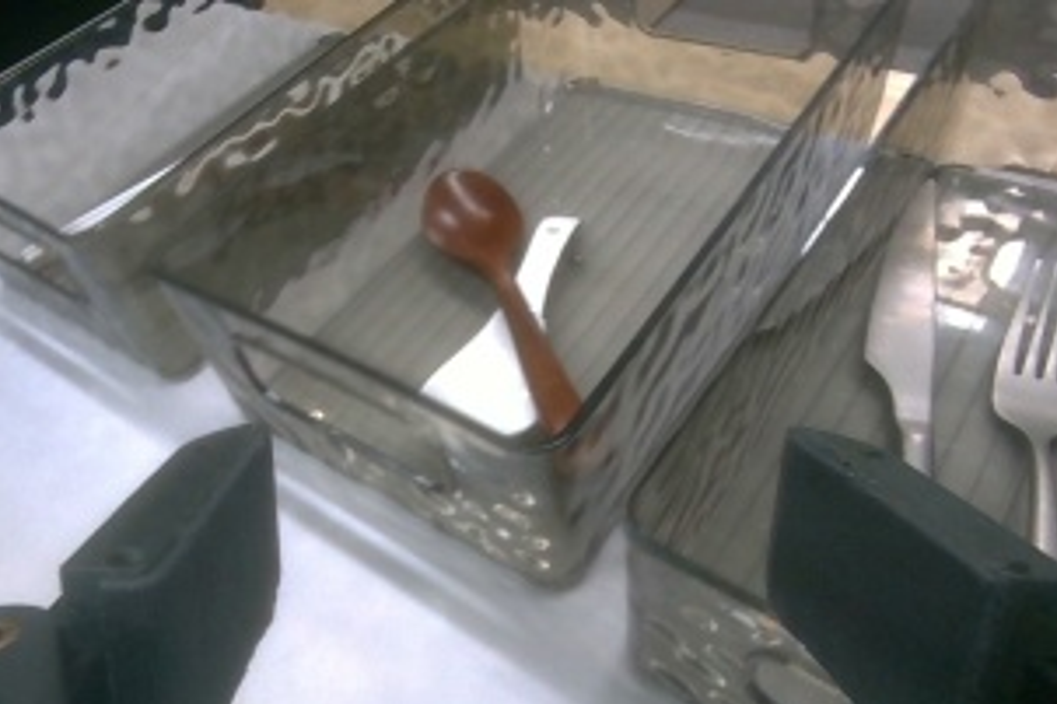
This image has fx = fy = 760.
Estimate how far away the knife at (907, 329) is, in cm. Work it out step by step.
Real size ~ 2.2 cm
Edges: (866, 329), (932, 329)
Size in pixels = 932 - 866 = 66 px
Distance from the camera = focal length * real size / size in pixels = 760 * 2.2 / 66 = 25.3 cm
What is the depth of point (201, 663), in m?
0.073
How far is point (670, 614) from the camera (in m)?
0.167
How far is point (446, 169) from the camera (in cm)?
35.0
